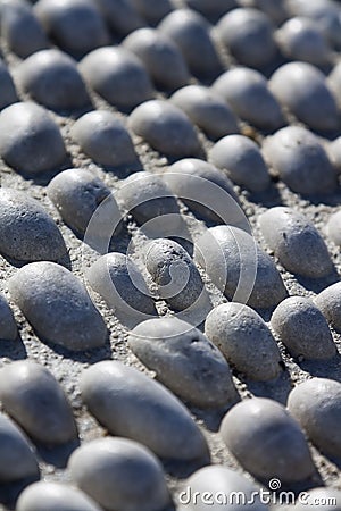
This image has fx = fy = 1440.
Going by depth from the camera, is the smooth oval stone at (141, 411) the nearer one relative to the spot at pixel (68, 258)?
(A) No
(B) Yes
(B) Yes
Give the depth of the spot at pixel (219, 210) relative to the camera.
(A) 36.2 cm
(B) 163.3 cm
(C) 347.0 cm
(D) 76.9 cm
(D) 76.9 cm
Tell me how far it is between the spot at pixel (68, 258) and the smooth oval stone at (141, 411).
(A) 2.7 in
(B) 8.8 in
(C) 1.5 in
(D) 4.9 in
(D) 4.9 in
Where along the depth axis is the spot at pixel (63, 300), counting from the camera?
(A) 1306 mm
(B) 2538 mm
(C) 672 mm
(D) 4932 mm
(C) 672 mm
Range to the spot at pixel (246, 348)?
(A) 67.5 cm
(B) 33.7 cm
(A) 67.5 cm
